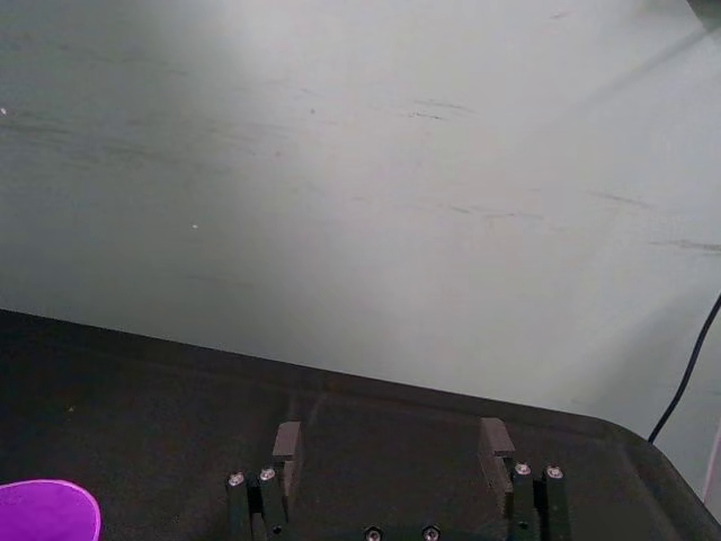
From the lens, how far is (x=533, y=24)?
1.955 feet

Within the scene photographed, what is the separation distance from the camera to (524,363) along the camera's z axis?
760 mm

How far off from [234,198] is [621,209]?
0.60 m

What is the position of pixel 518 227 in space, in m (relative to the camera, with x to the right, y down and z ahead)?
(0.246, -0.068, 0.686)

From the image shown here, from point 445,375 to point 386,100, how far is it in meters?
0.47

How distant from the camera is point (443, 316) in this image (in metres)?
0.75

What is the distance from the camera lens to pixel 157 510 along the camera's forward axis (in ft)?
0.95

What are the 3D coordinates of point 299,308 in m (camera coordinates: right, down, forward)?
(-0.105, 0.064, 0.767)

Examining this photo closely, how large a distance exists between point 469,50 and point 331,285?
41.0 cm

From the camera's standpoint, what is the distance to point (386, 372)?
2.600 ft

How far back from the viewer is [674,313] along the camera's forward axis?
70.7 centimetres

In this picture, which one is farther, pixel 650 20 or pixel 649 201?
pixel 649 201

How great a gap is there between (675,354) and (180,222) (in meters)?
0.85

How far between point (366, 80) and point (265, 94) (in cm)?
15.3

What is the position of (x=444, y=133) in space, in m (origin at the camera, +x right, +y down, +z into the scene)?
(0.125, -0.203, 0.653)

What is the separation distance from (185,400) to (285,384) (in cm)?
8.9

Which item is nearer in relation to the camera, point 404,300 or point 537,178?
point 537,178

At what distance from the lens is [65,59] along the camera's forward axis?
0.67m

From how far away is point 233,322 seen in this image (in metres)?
0.79

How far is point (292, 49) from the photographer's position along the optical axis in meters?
0.64

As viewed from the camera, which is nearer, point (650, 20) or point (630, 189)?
point (650, 20)
